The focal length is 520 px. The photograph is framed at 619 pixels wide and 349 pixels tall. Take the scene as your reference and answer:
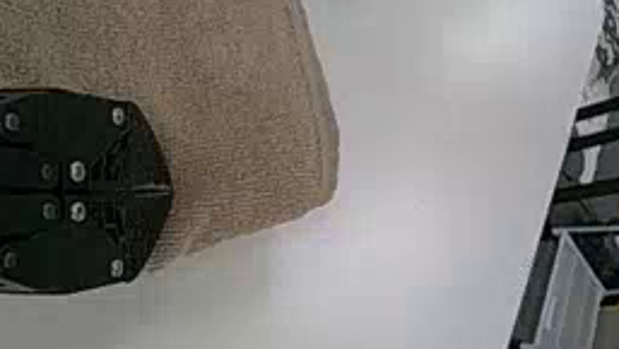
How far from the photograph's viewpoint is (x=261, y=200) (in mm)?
228

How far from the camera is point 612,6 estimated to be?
127.81 inches

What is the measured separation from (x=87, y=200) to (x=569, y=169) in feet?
8.099

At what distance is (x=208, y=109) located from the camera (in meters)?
0.228

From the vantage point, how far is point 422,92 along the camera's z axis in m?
0.373

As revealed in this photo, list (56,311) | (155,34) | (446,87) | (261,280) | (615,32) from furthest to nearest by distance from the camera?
(615,32) > (446,87) > (261,280) > (155,34) > (56,311)

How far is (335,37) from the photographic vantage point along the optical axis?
32.9 centimetres

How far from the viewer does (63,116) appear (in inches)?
6.39

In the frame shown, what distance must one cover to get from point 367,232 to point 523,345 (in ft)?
5.515

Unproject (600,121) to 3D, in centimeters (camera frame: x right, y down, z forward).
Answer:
(153.8, -28.0, 265.8)

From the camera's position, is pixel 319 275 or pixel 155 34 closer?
pixel 155 34

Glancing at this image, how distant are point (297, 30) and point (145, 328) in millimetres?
151

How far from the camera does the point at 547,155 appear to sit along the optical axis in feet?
1.566

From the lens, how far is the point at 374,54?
0.348 metres

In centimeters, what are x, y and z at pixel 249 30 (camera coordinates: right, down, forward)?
(-2.7, -6.6, 24.3)

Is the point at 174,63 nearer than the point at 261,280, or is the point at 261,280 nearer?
the point at 174,63

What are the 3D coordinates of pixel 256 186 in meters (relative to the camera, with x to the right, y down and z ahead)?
(-0.022, 0.005, 0.227)

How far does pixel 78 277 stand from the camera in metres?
0.162

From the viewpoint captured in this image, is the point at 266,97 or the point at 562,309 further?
the point at 562,309

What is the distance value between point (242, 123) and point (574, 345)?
2.034 metres

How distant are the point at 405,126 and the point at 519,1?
9.61 inches

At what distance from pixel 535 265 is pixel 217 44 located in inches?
79.53

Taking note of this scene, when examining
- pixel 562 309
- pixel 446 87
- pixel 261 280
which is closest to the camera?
pixel 261 280
